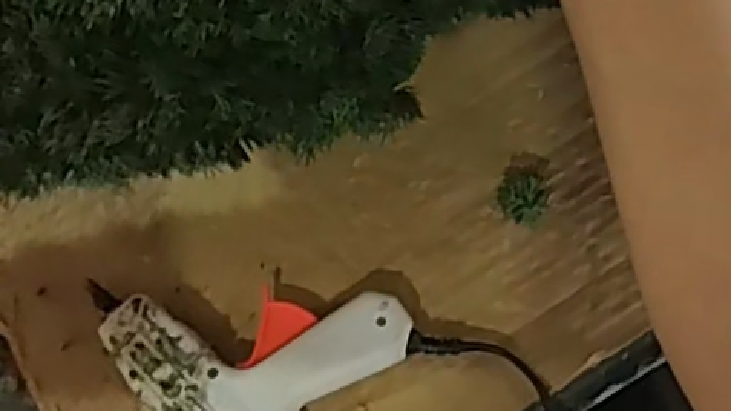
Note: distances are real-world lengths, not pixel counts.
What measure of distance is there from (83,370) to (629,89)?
1.066 feet

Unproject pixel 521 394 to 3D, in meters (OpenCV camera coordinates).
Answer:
(0.077, 0.091, 0.429)

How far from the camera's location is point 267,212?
1.544 ft

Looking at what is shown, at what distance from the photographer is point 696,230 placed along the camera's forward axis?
0.243 metres

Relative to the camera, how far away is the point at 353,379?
42.8 centimetres

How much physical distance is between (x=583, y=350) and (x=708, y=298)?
0.637 ft

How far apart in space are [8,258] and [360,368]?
0.640 feet

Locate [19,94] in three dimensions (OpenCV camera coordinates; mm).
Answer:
(-116, -39, 317)

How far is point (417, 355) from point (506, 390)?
0.047 m

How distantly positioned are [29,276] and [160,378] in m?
0.101

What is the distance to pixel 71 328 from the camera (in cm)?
47.0

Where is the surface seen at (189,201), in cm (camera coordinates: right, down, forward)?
(-9.0, -0.3, 47.9)

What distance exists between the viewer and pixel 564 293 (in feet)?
1.447

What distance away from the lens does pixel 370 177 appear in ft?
1.540

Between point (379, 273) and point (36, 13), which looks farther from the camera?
point (379, 273)

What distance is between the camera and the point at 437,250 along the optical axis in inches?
18.02

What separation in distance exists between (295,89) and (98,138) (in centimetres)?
7.1

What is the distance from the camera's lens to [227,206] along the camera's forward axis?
0.475 m

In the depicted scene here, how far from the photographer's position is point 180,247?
47.4cm
